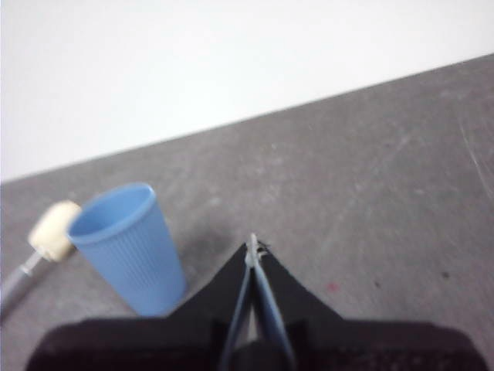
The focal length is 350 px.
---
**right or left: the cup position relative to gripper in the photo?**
left

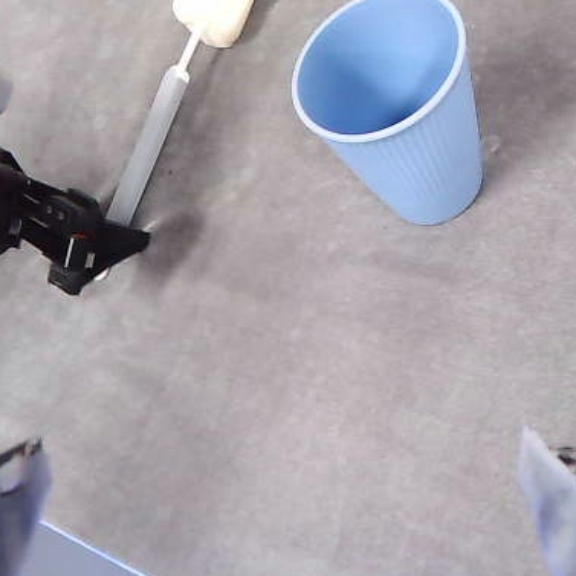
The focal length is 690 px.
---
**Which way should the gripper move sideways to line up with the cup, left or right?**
right

